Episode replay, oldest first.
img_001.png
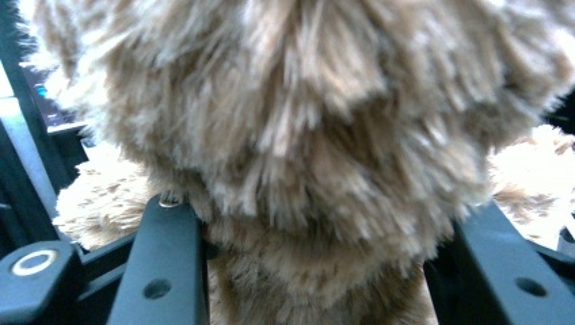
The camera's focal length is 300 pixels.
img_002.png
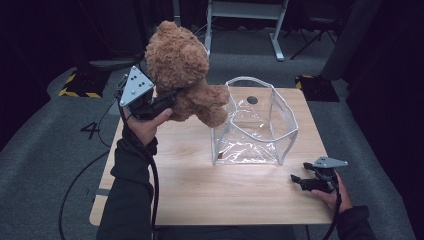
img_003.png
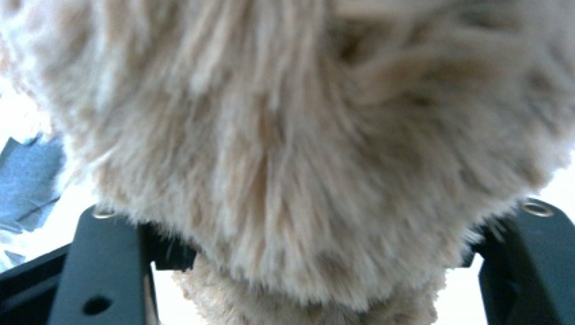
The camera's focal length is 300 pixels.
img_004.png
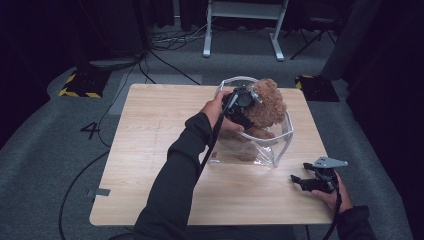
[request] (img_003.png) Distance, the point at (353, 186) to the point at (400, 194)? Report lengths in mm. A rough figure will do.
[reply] 10 millimeters.
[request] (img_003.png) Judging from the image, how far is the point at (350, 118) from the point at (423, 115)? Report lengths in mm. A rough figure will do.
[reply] 14 millimeters.
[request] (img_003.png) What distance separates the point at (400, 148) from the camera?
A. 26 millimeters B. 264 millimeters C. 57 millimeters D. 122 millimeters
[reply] C. 57 millimeters
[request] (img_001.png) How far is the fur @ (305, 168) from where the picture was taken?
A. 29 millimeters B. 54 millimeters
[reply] B. 54 millimeters
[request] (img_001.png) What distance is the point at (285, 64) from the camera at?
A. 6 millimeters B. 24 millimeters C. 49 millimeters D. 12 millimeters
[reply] C. 49 millimeters
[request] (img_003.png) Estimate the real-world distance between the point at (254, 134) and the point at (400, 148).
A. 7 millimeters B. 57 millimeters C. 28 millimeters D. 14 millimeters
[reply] C. 28 millimeters
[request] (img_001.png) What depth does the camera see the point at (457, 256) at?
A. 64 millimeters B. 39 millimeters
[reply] A. 64 millimeters
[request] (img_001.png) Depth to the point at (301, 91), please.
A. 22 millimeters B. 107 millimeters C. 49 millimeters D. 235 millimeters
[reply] C. 49 millimeters
